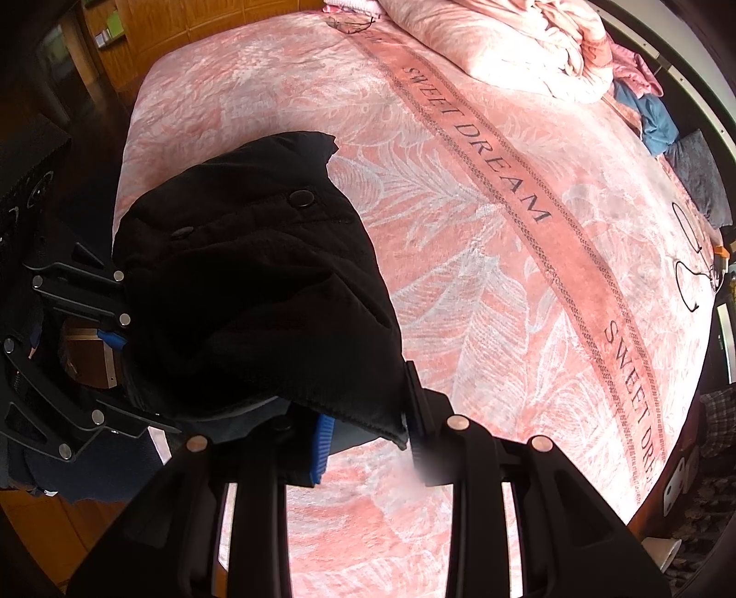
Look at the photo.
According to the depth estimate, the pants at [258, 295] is 12.0 centimetres from the camera.
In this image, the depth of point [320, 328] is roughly 9.7 centimetres.
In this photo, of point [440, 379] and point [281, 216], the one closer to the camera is point [281, 216].
